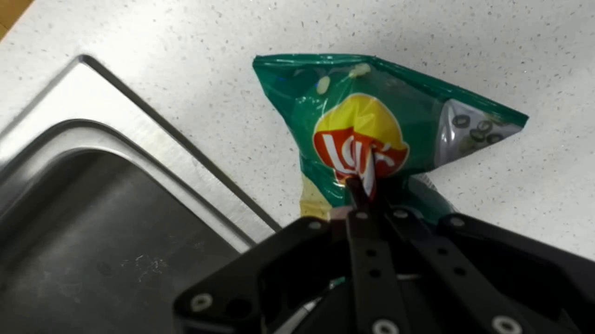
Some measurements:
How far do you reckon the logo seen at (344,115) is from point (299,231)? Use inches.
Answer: The logo seen at (344,115) and point (299,231) are 2.1 inches apart.
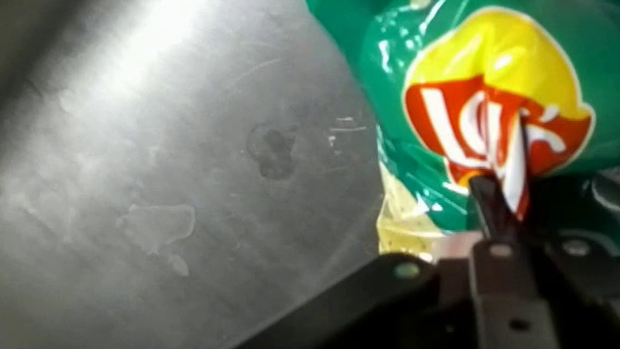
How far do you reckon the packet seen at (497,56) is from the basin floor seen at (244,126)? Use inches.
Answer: The packet seen at (497,56) and the basin floor seen at (244,126) are 5.6 inches apart.
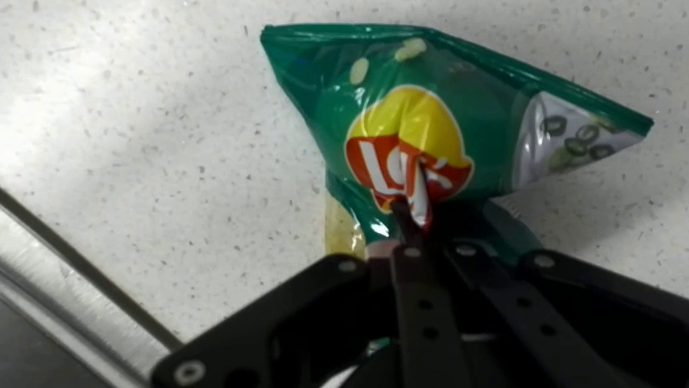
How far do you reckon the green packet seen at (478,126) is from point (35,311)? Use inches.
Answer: The green packet seen at (478,126) and point (35,311) are 9.0 inches apart.
